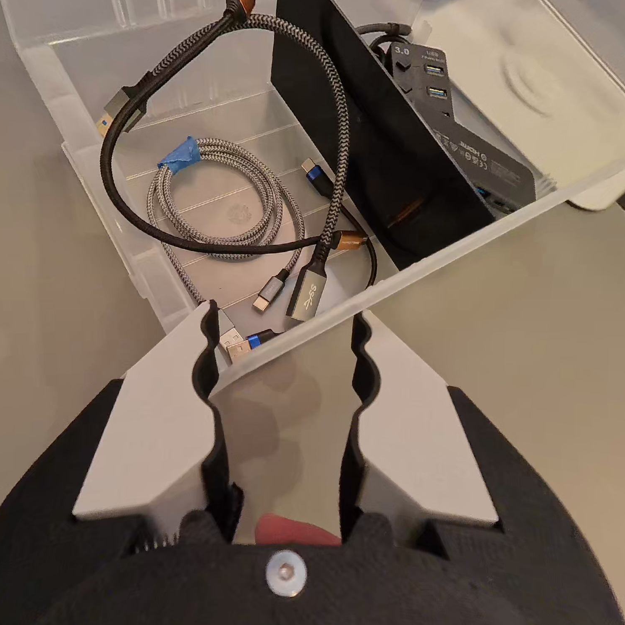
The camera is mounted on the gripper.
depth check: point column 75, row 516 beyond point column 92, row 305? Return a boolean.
False
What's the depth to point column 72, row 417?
About 158 mm.
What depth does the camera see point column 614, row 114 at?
About 346 mm.
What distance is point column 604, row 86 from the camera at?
About 356 mm.
